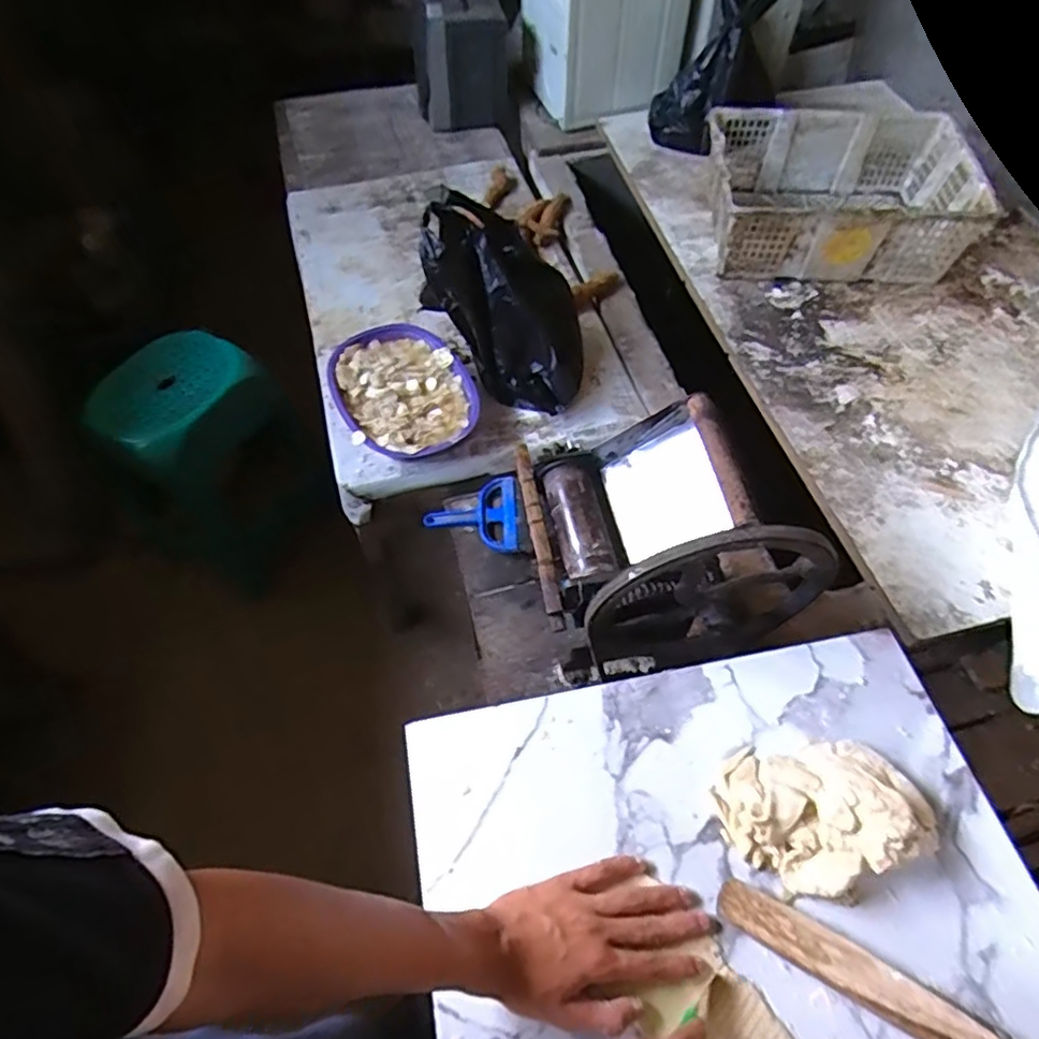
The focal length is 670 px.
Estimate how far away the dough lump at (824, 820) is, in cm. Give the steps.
Edge pixels: (718, 820), (937, 820)
True span ≈ 18.4 cm
Span in pixels = 937 - 718 = 219 px
Depth = focal length · true span / span in pixels = 670 · 18.4 / 219 = 56.3 cm
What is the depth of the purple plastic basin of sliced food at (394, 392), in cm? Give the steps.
Edge pixels: (329, 391), (478, 391)
True span ≈ 25.5 cm
Span in pixels = 478 - 329 = 149 px
Depth = focal length · true span / span in pixels = 670 · 25.5 / 149 = 114.7 cm
